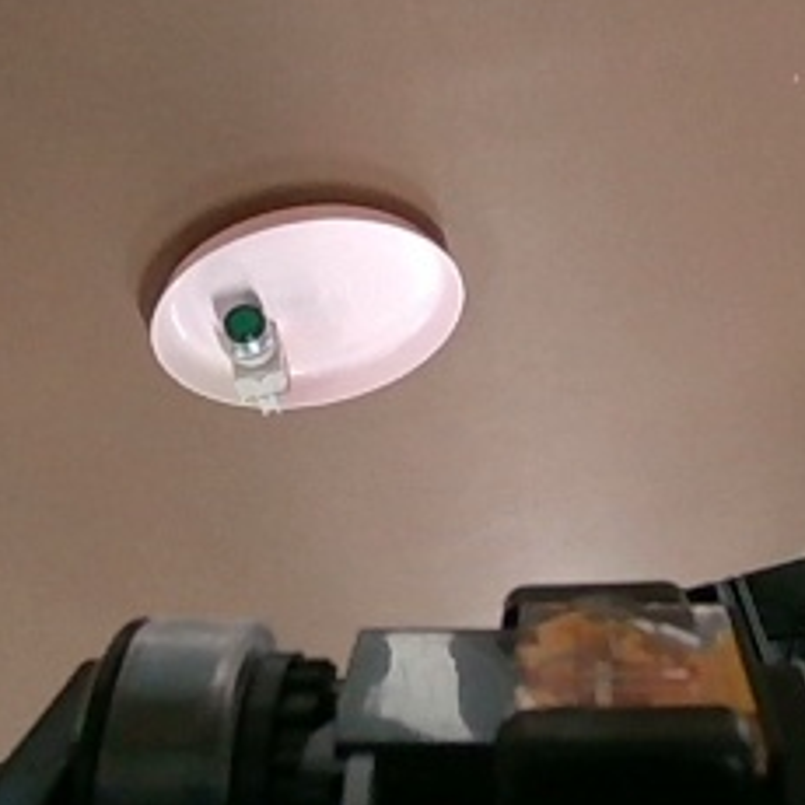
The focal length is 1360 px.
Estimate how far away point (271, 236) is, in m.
0.74
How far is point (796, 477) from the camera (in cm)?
116.8
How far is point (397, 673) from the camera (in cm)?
13.5
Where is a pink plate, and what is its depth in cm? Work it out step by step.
Position in the image: (309, 306)
Opposite edges: (155, 308), (460, 308)
Size in the image = 460 - 155 = 305 px
True size ≈ 17.9 cm
Distance = focal length × true size / size in the image = 1360 × 17.9 / 305 = 79.8 cm
